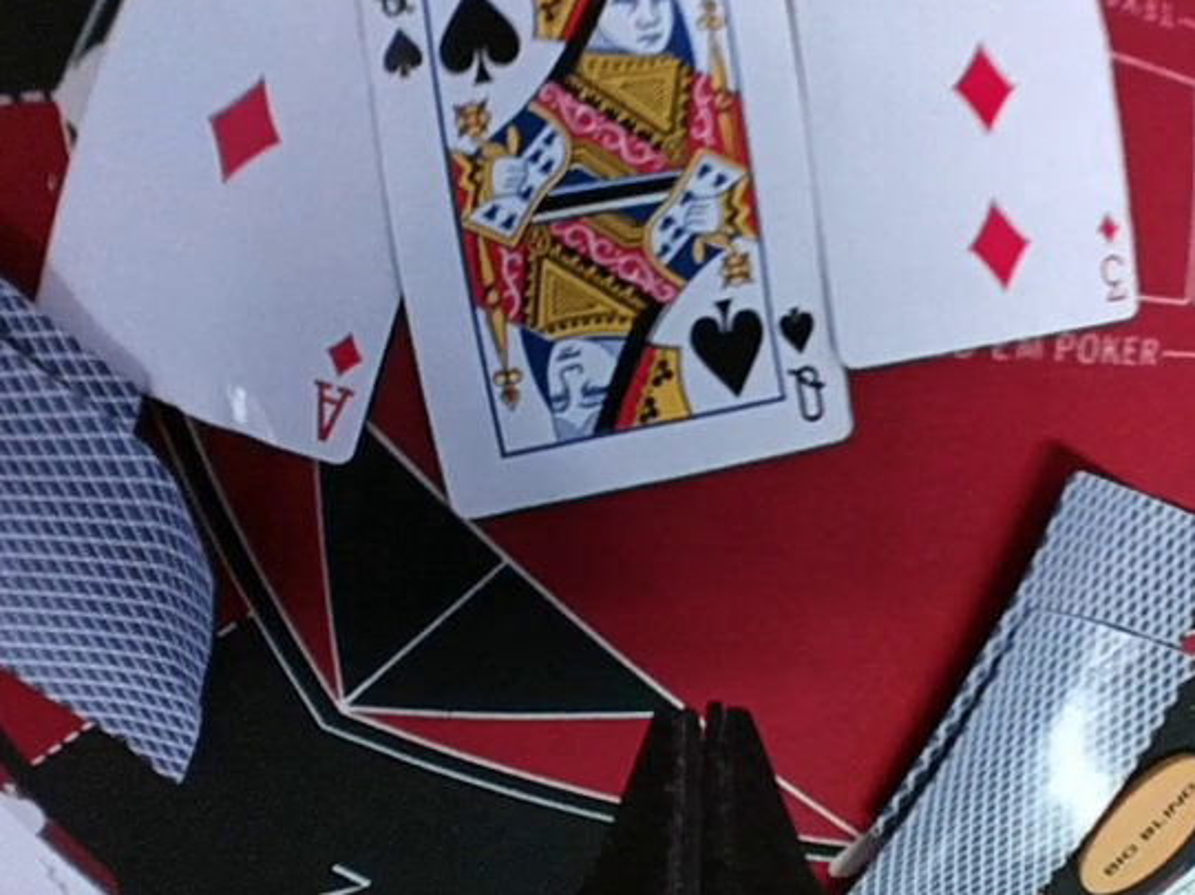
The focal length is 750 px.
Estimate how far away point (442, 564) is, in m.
0.11
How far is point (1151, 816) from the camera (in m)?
0.15
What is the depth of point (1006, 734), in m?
0.13
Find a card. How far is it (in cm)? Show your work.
Location: (590, 129)
Opposite edges: (394, 230), (807, 166)
Apparent size = sqrt((807 - 394)^2 + (230 - 166)^2) = 418 px
True size: about 6.1 cm
Depth = focal length * true size / apparent size = 750 * 6.1 / 418 = 10.9 cm
